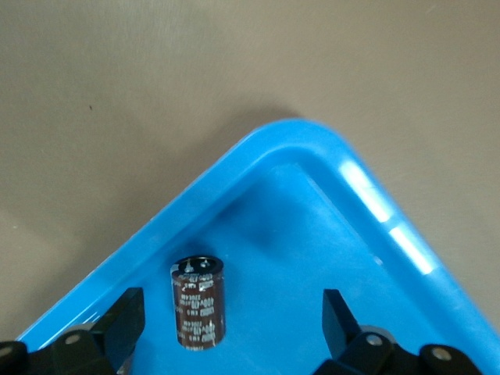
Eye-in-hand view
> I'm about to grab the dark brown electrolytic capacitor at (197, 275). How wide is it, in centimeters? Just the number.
2.6
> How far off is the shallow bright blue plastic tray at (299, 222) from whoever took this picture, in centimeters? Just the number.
18.1
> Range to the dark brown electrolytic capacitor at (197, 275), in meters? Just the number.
0.154
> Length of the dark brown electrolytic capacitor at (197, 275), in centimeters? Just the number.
5.0
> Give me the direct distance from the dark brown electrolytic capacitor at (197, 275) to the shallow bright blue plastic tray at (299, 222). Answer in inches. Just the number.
2.6
